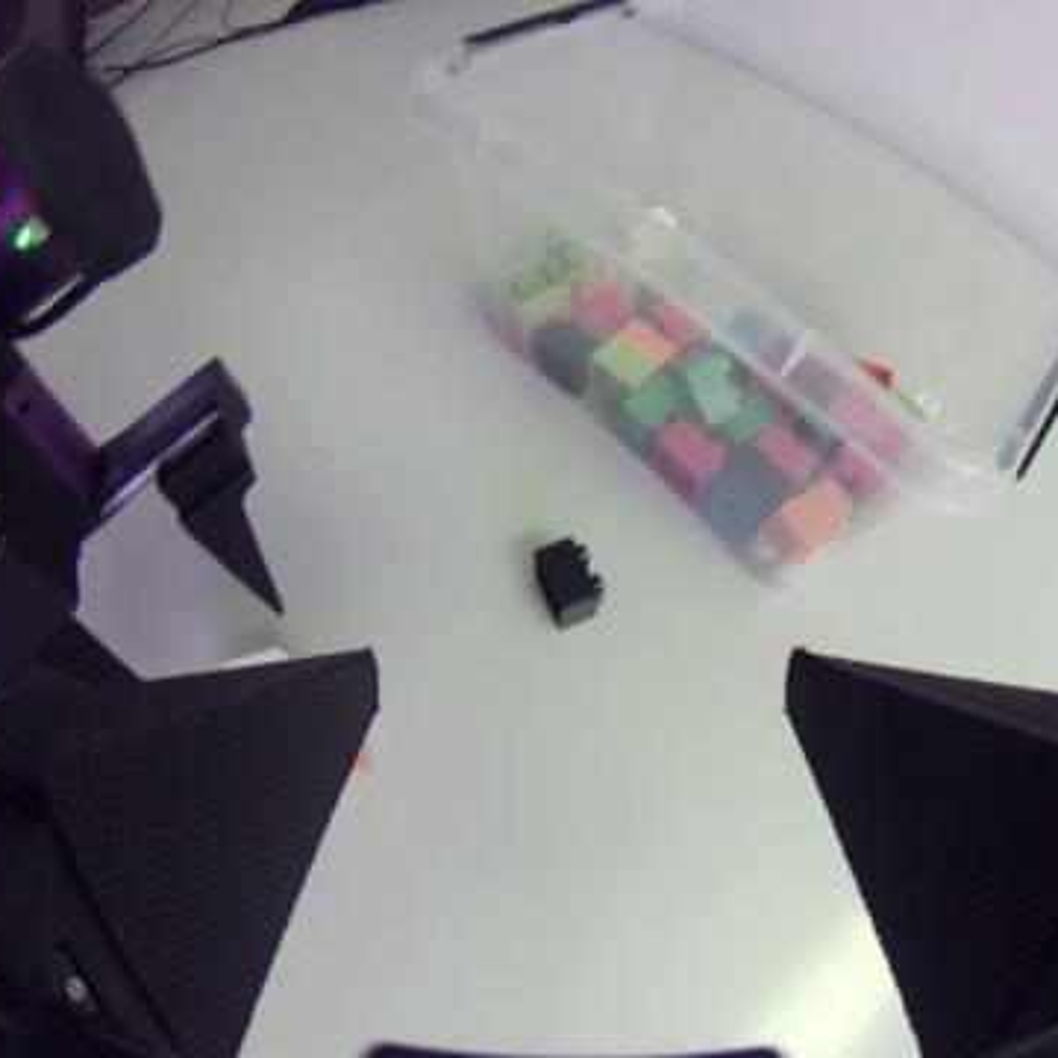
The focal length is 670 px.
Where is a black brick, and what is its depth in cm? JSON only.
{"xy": [568, 577], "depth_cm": 29.7}
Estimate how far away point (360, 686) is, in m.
0.096
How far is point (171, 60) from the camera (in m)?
0.614
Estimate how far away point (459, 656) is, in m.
0.310
